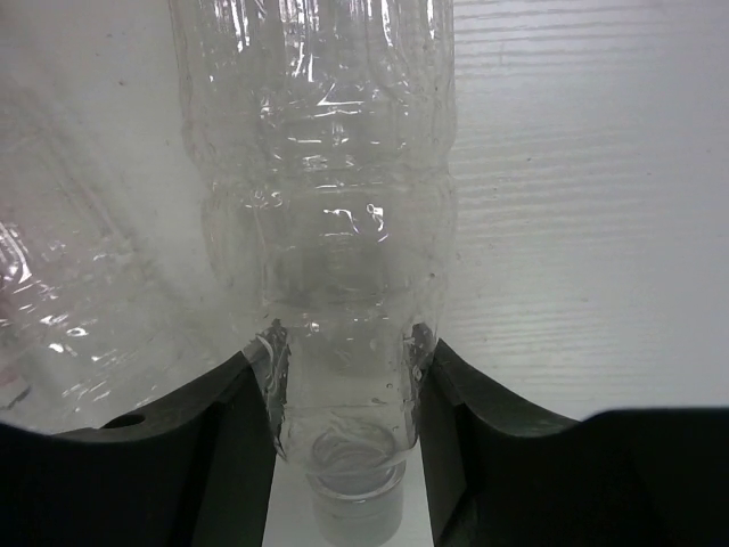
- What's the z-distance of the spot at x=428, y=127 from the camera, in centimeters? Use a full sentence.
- In this image, the depth of the spot at x=428, y=127 is roughly 17.0 centimeters.
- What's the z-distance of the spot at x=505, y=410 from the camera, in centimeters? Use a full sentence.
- In this image, the depth of the spot at x=505, y=410 is roughly 7.8 centimeters.
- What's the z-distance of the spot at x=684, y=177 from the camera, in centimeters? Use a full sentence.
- In this image, the depth of the spot at x=684, y=177 is roughly 17.0 centimeters.
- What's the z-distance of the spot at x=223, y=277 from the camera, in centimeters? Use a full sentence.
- In this image, the depth of the spot at x=223, y=277 is roughly 18.9 centimeters.
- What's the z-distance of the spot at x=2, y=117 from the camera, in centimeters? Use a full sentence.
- In this image, the depth of the spot at x=2, y=117 is roughly 17.6 centimeters.
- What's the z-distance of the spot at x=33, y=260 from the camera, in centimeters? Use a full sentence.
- In this image, the depth of the spot at x=33, y=260 is roughly 19.1 centimeters.
